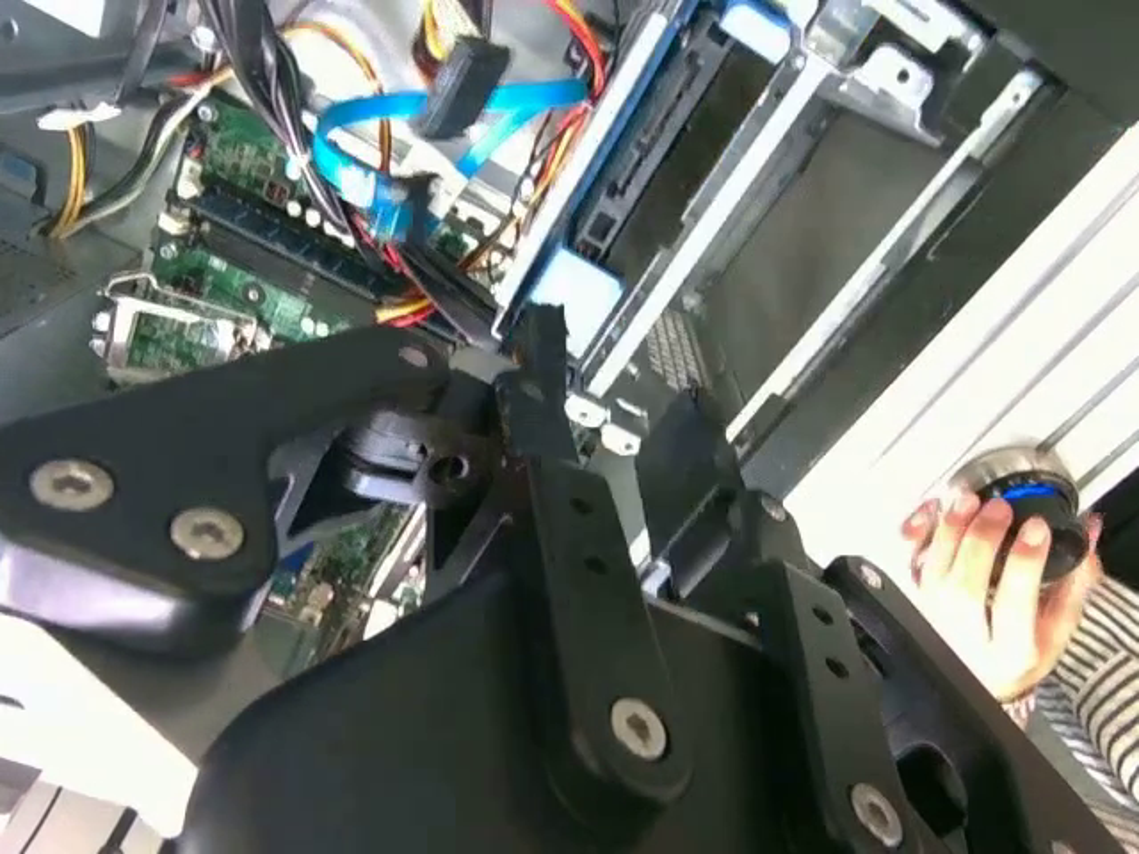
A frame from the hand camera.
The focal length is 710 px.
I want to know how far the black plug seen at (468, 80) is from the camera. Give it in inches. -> Somewhere near 6.0 inches.
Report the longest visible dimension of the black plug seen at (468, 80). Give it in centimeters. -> My estimate is 2.5 centimeters.
